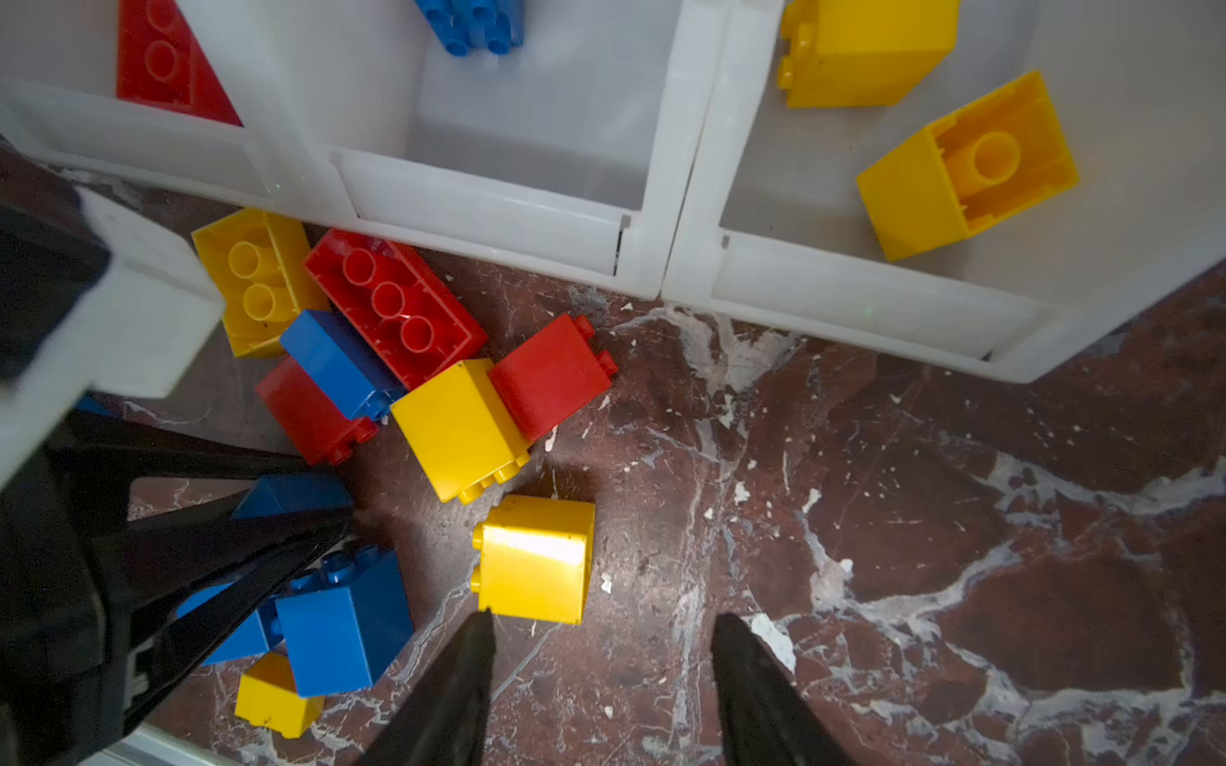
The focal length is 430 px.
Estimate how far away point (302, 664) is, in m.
0.17
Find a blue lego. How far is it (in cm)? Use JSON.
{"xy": [321, 339], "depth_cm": 15.5}
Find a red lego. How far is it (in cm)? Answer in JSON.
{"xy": [551, 376], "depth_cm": 16.5}
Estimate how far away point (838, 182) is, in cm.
16.3
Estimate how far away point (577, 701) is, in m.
0.19
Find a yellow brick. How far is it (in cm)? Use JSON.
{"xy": [534, 535], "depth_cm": 15.5}
